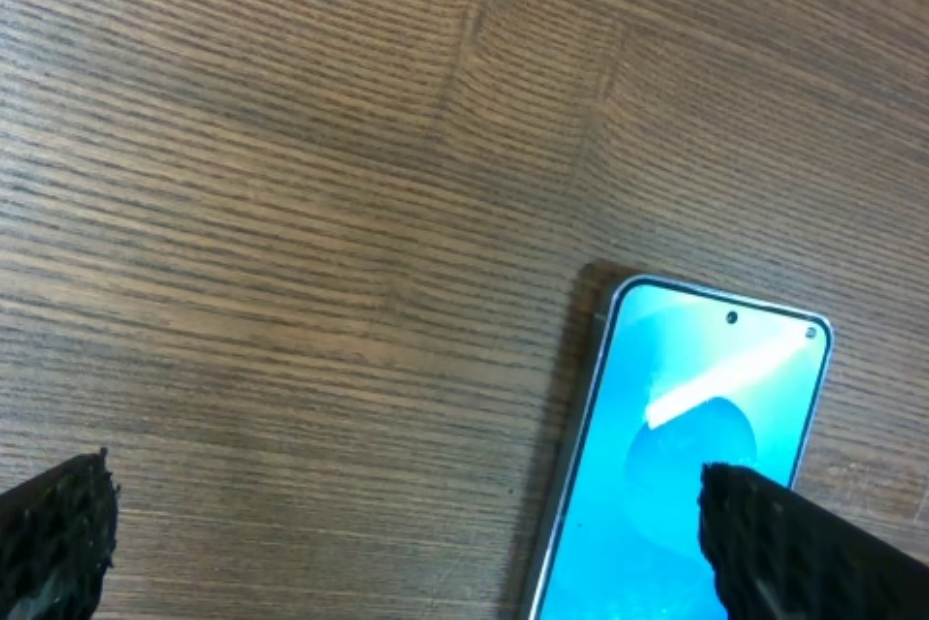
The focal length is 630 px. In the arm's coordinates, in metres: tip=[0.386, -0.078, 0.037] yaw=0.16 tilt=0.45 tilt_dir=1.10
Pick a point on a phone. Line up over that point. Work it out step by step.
Phone: at (660, 475)
Where the gripper would land: (354, 400)
Gap right in the image ≈ 0.077 m
Gap up in the image ≈ -0.024 m
Image right, in the arm's axes = (cos(yaw), sin(yaw)) = (cos(0.16), sin(0.16)) = (0.987, 0.159)
Image up, in the arm's axes = (-sin(yaw), cos(yaw)) = (-0.159, 0.987)
Move = gap right · image right + gap up · image up = 0.077 · (0.987, 0.159) + (-0.024) · (-0.159, 0.987) = (0.080, -0.011) m
Target = tip + move = (0.386, -0.078) + (0.080, -0.011) = (0.466, -0.089) m
Length of the move = √(0.080² + (-0.011)²) = 0.081 m
Lined up to begin with (within 0.02 m)? 0.081 ≥ 0.02, so no
